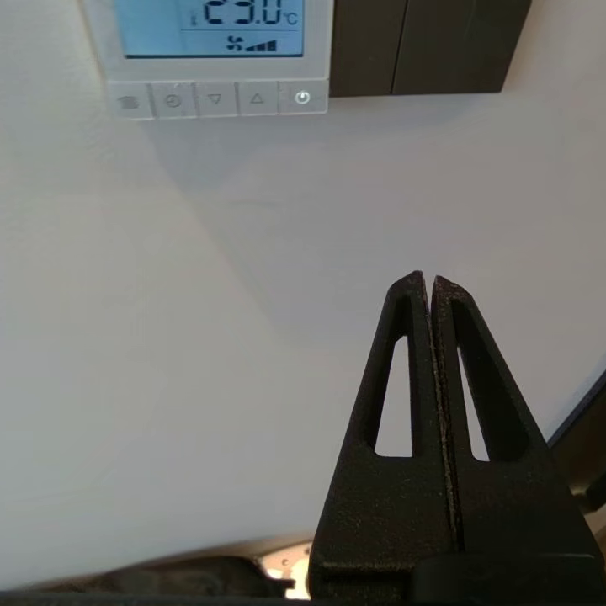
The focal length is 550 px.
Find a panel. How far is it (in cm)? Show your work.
Position in the image: (215, 70)
Edge pixels: (97, 60), (330, 60)
Apparent size = 330 - 97 = 233 px
Actual size ≈ 8.4 cm
Distance = focal length · actual size / apparent size = 550 · 8.4 / 233 = 19.8 cm
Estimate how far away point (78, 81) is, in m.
0.195
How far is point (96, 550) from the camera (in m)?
0.526
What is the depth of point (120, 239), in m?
0.252
